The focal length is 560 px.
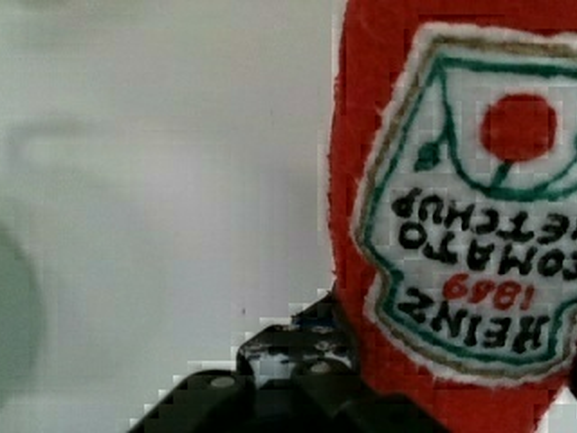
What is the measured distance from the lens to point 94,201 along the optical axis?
284 millimetres

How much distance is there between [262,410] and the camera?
10.5 centimetres

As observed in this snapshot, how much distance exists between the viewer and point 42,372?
10.77 inches

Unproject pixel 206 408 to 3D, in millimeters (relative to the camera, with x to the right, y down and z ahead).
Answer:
(-14, 33, 97)

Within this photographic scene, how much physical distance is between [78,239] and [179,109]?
0.265 feet

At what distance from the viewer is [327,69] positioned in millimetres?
280

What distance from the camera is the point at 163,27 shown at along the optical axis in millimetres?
291

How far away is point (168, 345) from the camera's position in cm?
27.1

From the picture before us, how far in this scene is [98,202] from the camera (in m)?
0.284

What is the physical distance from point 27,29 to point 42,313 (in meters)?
0.144

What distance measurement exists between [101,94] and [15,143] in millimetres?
49

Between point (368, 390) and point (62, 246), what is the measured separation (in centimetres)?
22.1

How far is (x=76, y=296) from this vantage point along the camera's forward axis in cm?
27.8

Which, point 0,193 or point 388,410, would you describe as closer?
point 388,410

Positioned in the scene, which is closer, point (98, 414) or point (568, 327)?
point (568, 327)

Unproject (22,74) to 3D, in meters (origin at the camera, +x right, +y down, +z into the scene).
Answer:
(-0.135, -0.072, 0.295)

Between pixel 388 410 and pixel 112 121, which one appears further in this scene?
pixel 112 121

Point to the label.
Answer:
[493,181]
